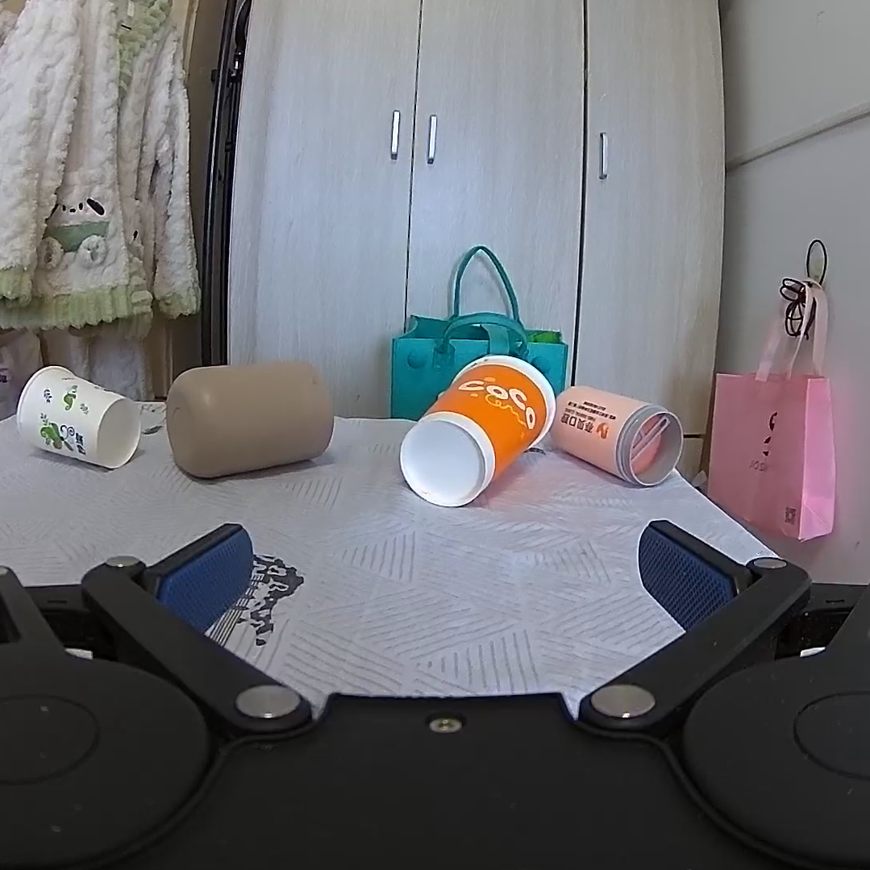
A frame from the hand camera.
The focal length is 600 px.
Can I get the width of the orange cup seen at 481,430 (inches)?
Something like 2.6 in.

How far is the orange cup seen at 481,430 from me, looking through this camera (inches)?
The depth is 14.6 in.

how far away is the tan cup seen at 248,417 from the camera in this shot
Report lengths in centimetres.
Somewhere near 37.5 cm.

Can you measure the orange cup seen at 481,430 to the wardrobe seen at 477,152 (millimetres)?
Roughly 887 mm.

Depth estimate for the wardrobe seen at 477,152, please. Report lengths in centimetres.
110.6 cm.

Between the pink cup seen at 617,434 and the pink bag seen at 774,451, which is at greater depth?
The pink bag is further.

